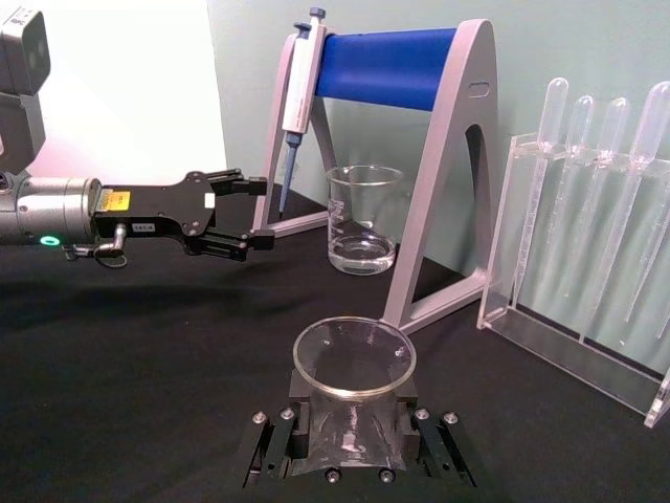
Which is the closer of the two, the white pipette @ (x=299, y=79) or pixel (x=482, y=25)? pixel (x=482, y=25)
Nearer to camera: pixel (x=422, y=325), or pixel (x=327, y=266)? pixel (x=422, y=325)
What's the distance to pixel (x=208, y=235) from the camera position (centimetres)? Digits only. 35.0
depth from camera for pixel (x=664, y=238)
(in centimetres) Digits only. 32.4
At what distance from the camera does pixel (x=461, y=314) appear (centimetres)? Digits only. 43.1
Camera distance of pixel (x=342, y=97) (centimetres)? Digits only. 45.4
